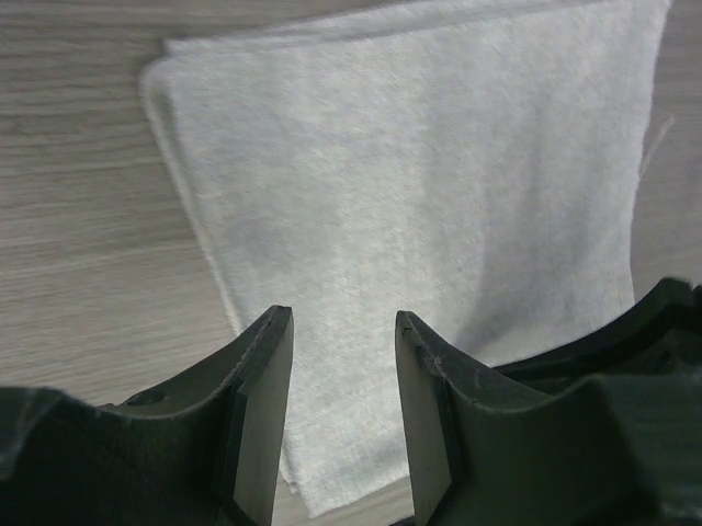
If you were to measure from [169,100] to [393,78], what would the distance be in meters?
0.094

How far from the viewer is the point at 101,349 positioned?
0.183 m

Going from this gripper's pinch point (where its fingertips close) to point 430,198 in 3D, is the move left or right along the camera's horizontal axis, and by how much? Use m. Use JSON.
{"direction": "right", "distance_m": 0.043}

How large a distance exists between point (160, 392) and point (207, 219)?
0.116 m

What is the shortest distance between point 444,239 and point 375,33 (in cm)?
10.5

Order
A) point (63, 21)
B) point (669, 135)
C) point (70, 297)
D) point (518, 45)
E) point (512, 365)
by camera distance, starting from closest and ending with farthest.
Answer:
point (63, 21) → point (70, 297) → point (518, 45) → point (512, 365) → point (669, 135)

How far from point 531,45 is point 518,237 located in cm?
10.1

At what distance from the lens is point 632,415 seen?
0.033 m

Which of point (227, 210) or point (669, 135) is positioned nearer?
point (227, 210)

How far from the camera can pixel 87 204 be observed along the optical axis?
0.162m

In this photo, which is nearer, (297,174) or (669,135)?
(297,174)

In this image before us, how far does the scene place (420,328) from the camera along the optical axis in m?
0.119

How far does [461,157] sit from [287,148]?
0.090 metres

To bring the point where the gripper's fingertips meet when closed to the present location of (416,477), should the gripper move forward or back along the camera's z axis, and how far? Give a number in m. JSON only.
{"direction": "back", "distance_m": 0.047}

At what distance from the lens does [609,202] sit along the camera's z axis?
0.901 ft

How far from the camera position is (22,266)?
0.161 m

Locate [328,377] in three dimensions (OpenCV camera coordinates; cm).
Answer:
(-1.3, 6.0, 23.2)

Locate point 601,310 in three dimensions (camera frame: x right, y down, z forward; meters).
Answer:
(0.179, 0.032, 0.306)

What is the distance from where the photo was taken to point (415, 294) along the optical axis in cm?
23.4

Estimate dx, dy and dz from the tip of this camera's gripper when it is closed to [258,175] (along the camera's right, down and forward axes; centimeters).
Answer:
(-3.6, -5.6, 3.3)

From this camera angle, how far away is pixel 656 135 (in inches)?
10.70

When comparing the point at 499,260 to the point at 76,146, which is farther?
the point at 499,260

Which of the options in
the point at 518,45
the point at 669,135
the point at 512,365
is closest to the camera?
the point at 518,45

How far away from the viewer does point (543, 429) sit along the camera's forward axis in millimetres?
43

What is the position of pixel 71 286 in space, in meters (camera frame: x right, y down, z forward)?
(-0.112, 0.008, 0.170)

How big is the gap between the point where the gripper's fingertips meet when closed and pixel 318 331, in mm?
72

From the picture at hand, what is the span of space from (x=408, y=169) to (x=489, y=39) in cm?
7.2
